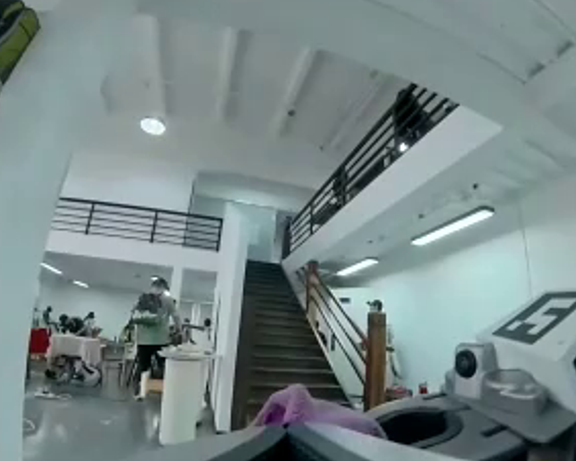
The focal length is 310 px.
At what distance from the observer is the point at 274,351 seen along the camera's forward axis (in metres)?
3.604

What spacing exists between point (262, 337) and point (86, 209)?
190.89 inches

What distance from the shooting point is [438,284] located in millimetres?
3818

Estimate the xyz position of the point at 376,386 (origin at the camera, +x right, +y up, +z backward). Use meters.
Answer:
(0.901, -1.555, -2.774)

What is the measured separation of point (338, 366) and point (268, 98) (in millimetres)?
5125

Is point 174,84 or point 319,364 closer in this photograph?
point 319,364

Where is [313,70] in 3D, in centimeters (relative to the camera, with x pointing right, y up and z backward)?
(44.3, 286.1, -528.5)

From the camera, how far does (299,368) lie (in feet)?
11.194

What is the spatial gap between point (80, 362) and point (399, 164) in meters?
4.875

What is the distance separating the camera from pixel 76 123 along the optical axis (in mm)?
958

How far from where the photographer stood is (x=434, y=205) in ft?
11.044

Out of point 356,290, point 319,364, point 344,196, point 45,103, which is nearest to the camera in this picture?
point 45,103

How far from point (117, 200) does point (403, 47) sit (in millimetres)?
6308

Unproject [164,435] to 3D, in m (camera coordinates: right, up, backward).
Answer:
(-0.972, -1.563, -1.969)

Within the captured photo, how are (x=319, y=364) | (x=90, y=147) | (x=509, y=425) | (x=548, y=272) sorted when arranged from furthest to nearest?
1. (x=90, y=147)
2. (x=319, y=364)
3. (x=548, y=272)
4. (x=509, y=425)

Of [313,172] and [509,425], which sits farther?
[313,172]

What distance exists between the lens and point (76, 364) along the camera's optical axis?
366.9 centimetres

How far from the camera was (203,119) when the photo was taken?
6820 mm

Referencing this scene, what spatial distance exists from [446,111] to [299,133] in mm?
4459

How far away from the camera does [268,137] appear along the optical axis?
7186 millimetres

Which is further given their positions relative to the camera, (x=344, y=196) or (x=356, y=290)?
(x=356, y=290)

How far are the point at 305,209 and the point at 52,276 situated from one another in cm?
592.8

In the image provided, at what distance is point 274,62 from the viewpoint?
5.281 m
